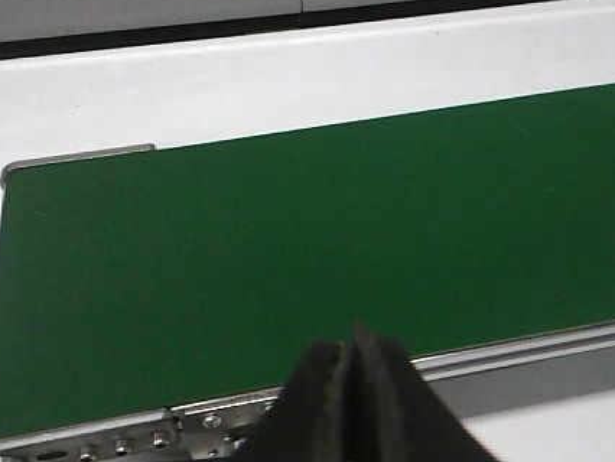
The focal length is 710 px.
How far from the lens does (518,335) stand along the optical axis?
1.004 ft

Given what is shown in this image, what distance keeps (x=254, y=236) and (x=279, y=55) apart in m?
0.233

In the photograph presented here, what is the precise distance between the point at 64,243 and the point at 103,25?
0.252 metres

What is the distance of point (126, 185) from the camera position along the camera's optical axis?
370 mm

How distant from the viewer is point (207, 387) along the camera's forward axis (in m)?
0.298

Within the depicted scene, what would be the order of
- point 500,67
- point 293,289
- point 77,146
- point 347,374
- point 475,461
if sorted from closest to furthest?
point 475,461, point 347,374, point 293,289, point 77,146, point 500,67

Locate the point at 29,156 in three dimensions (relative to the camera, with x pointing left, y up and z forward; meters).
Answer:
(0.183, 0.049, 0.480)

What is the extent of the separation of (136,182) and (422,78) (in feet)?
0.793

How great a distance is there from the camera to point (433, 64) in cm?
52.6

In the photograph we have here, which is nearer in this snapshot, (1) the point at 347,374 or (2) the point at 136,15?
(1) the point at 347,374

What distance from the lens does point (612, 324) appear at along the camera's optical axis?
309mm

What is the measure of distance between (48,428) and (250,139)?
0.577ft

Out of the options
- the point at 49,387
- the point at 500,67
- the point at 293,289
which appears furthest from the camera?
the point at 500,67

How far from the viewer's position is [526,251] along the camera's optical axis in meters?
0.333

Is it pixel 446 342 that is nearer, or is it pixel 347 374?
pixel 347 374

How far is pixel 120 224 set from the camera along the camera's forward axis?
355mm

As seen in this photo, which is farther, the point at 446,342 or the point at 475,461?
the point at 446,342

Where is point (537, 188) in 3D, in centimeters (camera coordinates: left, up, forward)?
(-11.8, 2.2, 35.7)

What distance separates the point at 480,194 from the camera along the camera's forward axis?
14.03 inches

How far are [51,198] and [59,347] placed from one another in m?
0.088

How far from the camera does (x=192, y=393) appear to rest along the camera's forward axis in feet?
0.972

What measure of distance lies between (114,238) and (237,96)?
0.638ft

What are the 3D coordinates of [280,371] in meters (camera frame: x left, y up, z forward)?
(0.011, -0.060, 0.302)
